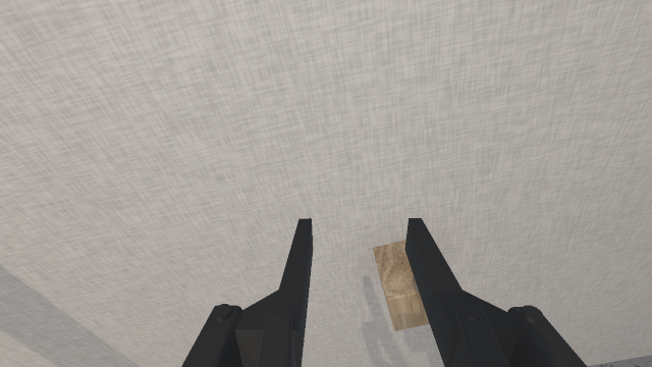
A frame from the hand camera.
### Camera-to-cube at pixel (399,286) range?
22.9 centimetres

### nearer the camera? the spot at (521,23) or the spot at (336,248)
the spot at (521,23)

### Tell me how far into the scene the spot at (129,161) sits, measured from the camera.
19.3 centimetres

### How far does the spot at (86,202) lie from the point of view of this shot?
20.9 centimetres

